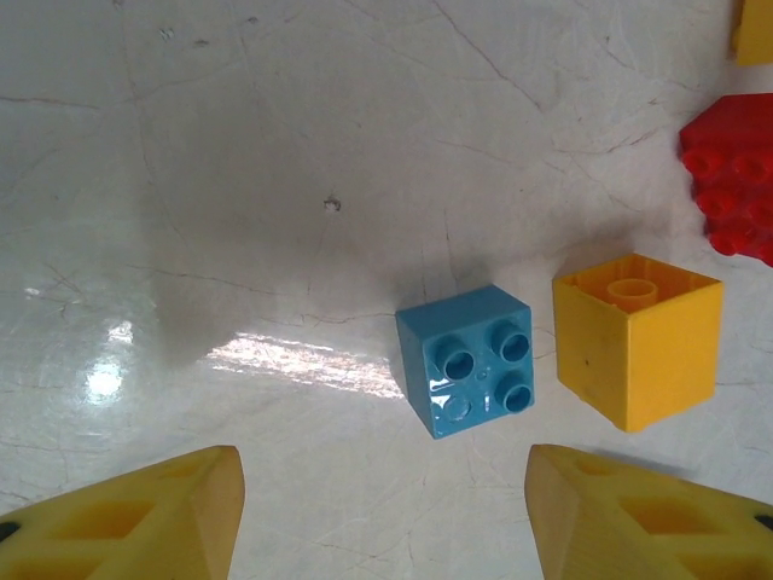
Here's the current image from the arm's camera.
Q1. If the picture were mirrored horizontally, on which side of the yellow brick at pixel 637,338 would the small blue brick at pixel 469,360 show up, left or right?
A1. Right

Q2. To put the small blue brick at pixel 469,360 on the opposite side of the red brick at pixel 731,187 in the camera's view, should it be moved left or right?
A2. Right

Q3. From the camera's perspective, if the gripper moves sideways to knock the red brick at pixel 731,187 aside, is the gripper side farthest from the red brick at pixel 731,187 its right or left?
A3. Left

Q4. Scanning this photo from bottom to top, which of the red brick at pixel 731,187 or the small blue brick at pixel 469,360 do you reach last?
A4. The red brick

